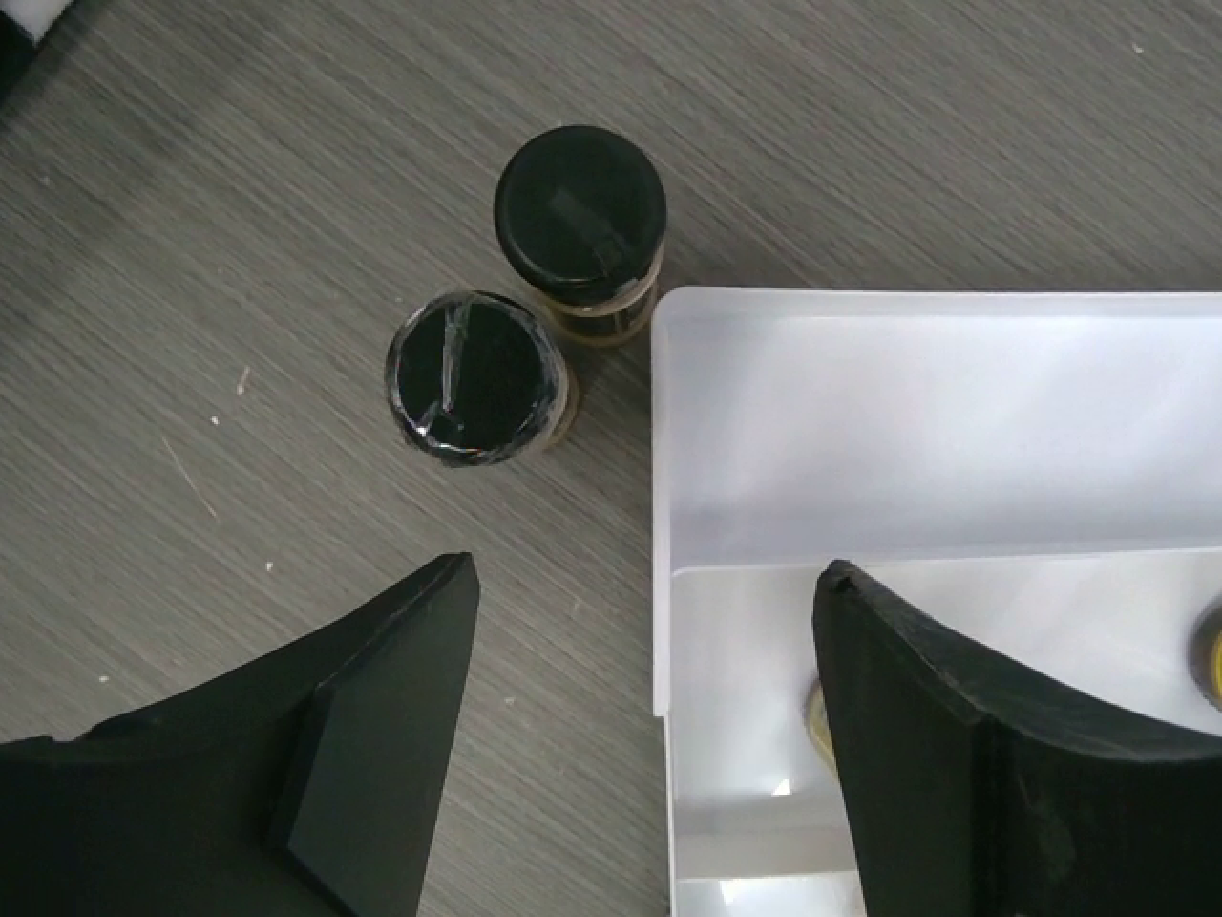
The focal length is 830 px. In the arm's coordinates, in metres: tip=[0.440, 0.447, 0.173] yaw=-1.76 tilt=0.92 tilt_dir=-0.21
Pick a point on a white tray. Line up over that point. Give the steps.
White tray: at (1089, 463)
Going straight down, the gripper lands at: (635, 536)
Error right in the image ≈ 0.164 m
Error up in the image ≈ 0.025 m
Image right, in the arm's axes = (cos(yaw), sin(yaw)) = (cos(-1.76), sin(-1.76)) = (-0.188, -0.982)
Image up, in the arm's axes = (-sin(yaw), cos(yaw)) = (0.982, -0.188)
Move = error right × image right + error up × image up = 0.164 × (-0.188, -0.982) + 0.025 × (0.982, -0.188) = (-0.006, -0.166) m
New position = tip + move = (0.440, 0.447) + (-0.006, -0.166) = (0.434, 0.281) m
Distance to move = √((-0.006)² + (-0.166)²) = 0.166 m
Lined up to begin with (within 0.02 m)? 0.166 ≥ 0.02, so no
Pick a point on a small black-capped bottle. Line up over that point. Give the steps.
Small black-capped bottle: at (577, 190)
Going straight down, the gripper lands at: (635, 536)
Error right in the image ≈ -0.013 m
Error up in the image ≈ 0.084 m
Image right, in the arm's axes = (cos(yaw), sin(yaw)) = (cos(-1.76), sin(-1.76)) = (-0.188, -0.982)
Image up, in the arm's axes = (-sin(yaw), cos(yaw)) = (0.982, -0.188)
Move = error right × image right + error up × image up = -0.013 × (-0.188, -0.982) + 0.084 × (0.982, -0.188) = (0.085, -0.003) m
New position = tip + move = (0.440, 0.447) + (0.085, -0.003) = (0.525, 0.444) m
Distance to move = √(0.085² + (-0.003)²) = 0.085 m
Lined up to begin with (within 0.02 m)? 0.085 ≥ 0.02, so no
